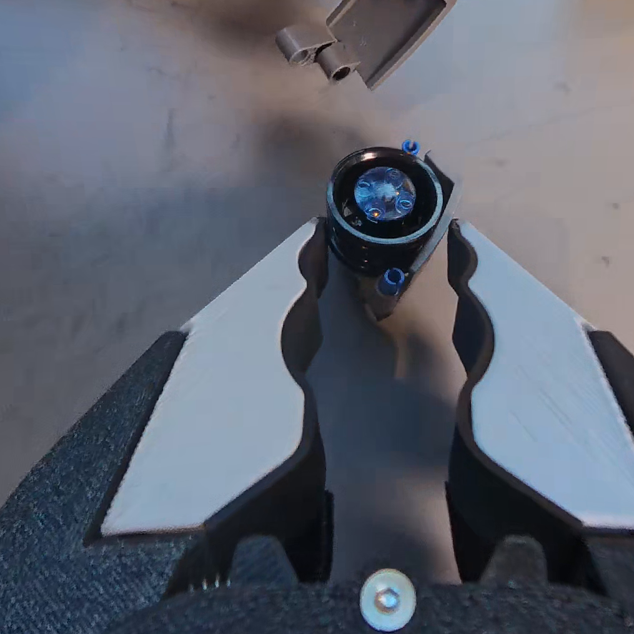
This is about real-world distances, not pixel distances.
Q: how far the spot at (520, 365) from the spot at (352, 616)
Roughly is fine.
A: 5cm
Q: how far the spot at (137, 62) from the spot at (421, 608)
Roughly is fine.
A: 19cm
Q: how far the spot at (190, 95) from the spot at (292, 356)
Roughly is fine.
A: 12cm
